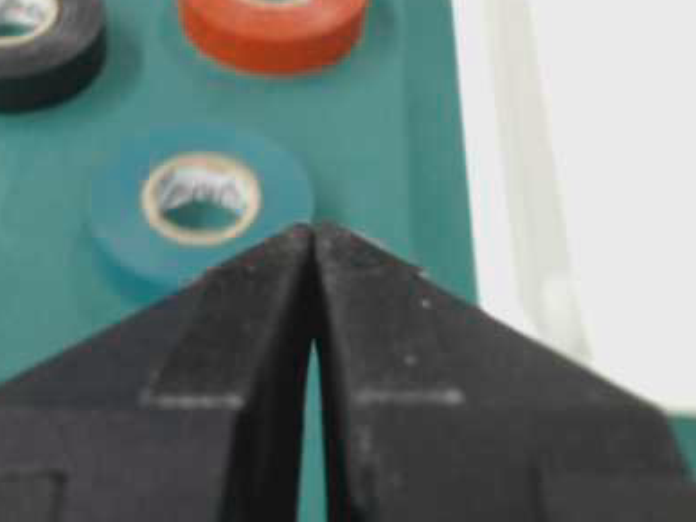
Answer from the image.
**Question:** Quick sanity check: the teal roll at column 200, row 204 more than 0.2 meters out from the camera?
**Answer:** Yes

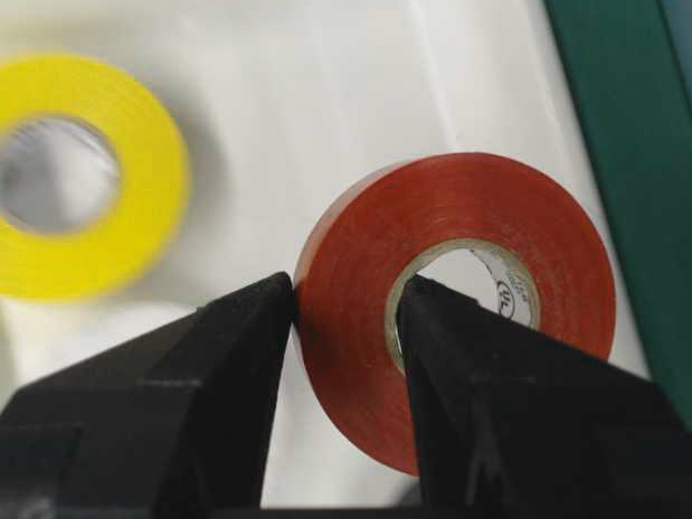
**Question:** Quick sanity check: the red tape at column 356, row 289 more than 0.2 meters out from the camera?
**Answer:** No

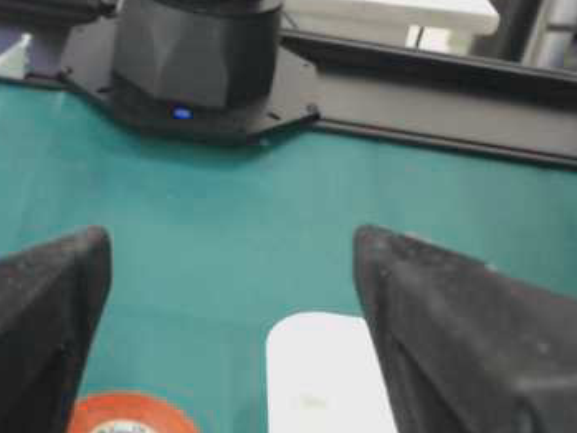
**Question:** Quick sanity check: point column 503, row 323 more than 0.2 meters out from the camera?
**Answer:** No

